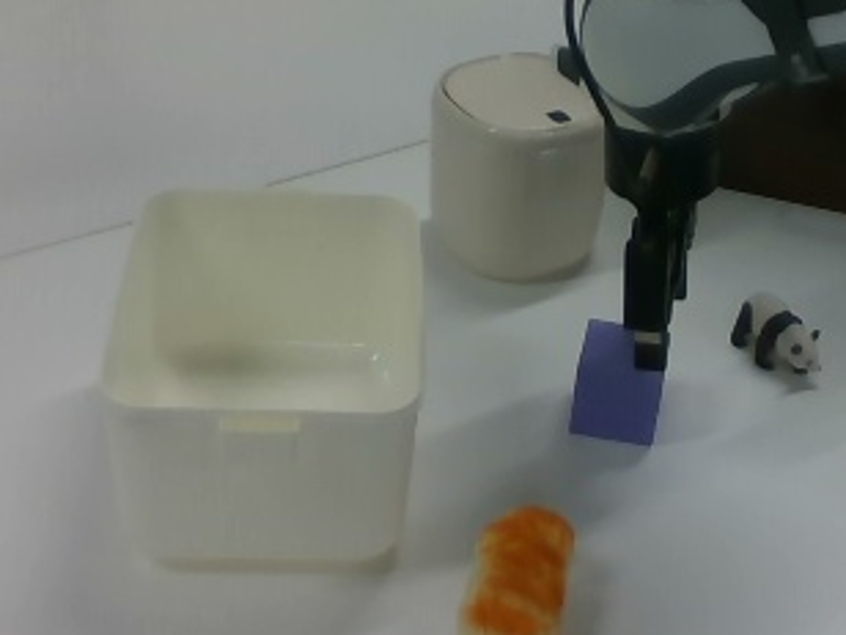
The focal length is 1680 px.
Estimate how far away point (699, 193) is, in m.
1.049
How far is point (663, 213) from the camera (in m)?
1.049
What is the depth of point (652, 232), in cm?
105.4
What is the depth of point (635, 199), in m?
1.050
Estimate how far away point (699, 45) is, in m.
0.840
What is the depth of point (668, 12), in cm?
84.4
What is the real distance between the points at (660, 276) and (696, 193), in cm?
5.8
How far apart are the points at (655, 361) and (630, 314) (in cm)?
5.0
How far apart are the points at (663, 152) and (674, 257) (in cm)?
8.1
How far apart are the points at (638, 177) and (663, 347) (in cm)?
11.8
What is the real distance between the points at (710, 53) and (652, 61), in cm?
3.3
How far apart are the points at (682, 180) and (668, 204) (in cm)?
1.9
